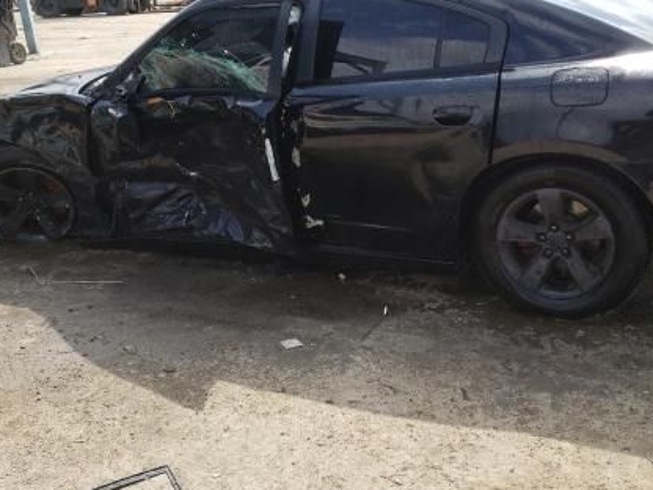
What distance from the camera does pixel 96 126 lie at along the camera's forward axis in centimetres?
440

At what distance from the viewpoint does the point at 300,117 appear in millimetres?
3735

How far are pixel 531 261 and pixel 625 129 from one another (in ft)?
2.47

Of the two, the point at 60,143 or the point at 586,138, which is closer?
the point at 586,138

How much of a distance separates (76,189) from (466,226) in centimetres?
232

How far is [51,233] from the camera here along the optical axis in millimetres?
4931

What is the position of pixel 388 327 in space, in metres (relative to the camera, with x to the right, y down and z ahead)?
(0.29, 0.39, 3.69)

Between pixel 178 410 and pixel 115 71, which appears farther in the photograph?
pixel 115 71

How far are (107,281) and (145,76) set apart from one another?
1.17 metres

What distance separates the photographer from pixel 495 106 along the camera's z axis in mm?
3273

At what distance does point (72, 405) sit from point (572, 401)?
1.99m

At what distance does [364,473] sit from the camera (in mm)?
2670

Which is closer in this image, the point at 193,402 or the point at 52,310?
the point at 193,402

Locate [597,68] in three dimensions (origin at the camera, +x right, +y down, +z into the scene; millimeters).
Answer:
(1099, -718, 3124)

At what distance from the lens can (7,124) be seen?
470cm

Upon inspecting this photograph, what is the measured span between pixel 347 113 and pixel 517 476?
5.92 feet

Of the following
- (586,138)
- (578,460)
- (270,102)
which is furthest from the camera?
(270,102)

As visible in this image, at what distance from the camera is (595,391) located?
2.99 meters

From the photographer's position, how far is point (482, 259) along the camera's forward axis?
3.57 metres

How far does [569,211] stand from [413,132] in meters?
0.76

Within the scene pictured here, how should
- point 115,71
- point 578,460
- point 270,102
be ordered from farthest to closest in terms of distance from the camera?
1. point 115,71
2. point 270,102
3. point 578,460

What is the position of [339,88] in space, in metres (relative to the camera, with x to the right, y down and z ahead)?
(0.06, -0.72, 3.67)

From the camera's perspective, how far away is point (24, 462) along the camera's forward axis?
9.64ft
